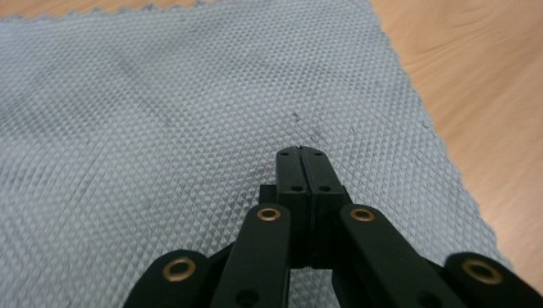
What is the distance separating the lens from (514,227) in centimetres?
12.9

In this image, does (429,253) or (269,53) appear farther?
(269,53)

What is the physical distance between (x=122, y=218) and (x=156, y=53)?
0.309 ft

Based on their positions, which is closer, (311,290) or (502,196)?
(311,290)

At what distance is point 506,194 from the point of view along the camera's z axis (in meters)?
0.134

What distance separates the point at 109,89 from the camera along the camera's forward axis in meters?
0.149

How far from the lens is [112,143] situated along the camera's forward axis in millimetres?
135

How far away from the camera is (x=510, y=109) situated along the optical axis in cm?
14.9

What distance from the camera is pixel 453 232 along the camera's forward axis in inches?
4.79

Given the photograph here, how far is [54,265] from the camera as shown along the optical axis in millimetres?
115

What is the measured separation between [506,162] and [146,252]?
6.85 inches

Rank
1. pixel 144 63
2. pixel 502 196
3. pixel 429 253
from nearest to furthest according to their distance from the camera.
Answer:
pixel 429 253 < pixel 502 196 < pixel 144 63

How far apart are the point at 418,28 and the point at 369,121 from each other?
0.076 meters

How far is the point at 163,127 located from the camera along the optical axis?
14.1 cm

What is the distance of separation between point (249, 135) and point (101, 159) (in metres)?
0.071

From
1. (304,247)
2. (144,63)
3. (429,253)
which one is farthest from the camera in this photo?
(144,63)

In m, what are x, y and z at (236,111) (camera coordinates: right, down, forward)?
(-0.019, -0.023, 0.145)

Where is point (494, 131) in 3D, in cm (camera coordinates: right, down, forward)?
(11.8, -1.2, 14.6)

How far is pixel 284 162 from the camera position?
0.097m

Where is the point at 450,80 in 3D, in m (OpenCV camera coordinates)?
(0.103, -0.043, 0.159)

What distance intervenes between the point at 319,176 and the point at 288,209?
1.5 centimetres

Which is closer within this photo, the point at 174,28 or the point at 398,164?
the point at 398,164

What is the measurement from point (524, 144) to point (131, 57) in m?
0.217
